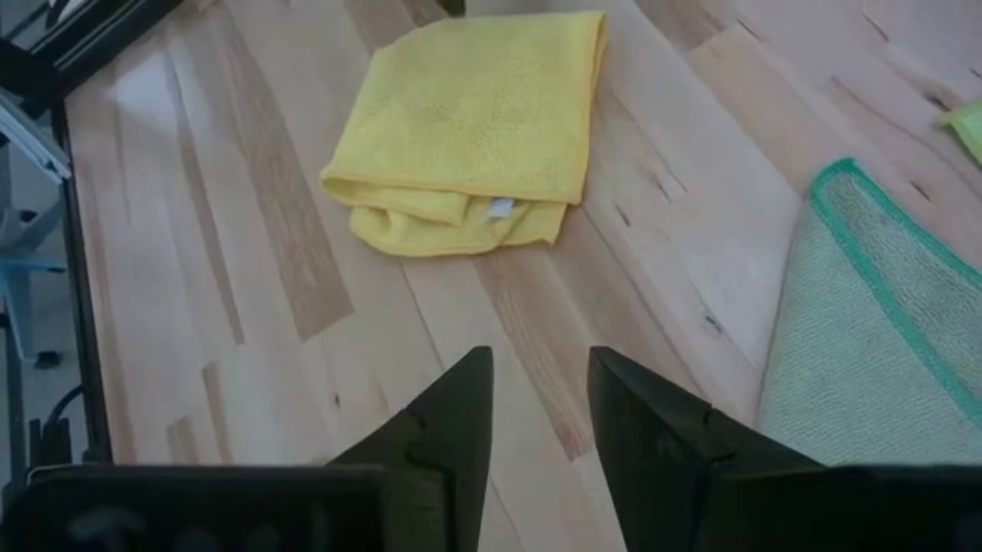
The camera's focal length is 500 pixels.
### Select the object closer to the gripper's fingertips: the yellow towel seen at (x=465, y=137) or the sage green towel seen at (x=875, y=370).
sage green towel

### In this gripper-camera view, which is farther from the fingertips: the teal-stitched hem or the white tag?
teal-stitched hem

